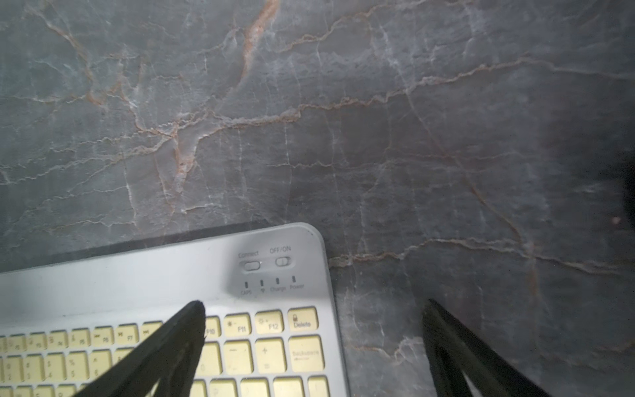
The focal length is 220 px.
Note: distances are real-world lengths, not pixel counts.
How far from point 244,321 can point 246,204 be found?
54 millimetres

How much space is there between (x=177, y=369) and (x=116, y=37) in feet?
0.544

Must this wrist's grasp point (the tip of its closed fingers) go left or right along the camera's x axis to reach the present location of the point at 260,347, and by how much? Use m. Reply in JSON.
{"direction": "left", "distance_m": 0.026}

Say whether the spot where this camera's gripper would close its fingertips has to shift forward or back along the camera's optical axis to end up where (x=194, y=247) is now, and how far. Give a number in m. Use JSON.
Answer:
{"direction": "forward", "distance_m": 0.019}

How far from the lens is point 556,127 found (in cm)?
9.5

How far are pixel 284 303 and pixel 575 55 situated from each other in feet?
0.537

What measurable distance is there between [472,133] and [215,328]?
0.494ft

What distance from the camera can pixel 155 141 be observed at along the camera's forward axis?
123 millimetres

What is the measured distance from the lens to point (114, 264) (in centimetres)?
12.1

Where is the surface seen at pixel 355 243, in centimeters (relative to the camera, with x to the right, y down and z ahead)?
(2.1, 2.3, 10.6)

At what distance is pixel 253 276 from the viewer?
0.112m

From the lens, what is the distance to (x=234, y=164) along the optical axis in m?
0.116

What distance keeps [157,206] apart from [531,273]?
183mm

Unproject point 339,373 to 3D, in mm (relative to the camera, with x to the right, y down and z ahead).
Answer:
(13, 79, 104)

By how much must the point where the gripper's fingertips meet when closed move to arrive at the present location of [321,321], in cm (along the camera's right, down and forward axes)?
(0.4, 0.6, 1.0)

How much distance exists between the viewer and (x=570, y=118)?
3.70 inches

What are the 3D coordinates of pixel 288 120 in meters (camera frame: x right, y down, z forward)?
(-0.012, -0.034, 0.112)

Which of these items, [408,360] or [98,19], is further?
[98,19]

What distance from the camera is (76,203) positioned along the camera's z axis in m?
0.130

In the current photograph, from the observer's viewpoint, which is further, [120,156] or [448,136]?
[120,156]

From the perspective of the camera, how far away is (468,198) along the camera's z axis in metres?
0.099

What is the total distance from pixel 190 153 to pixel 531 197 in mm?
164

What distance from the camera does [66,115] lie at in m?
0.133

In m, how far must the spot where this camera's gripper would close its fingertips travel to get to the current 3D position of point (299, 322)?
0.015
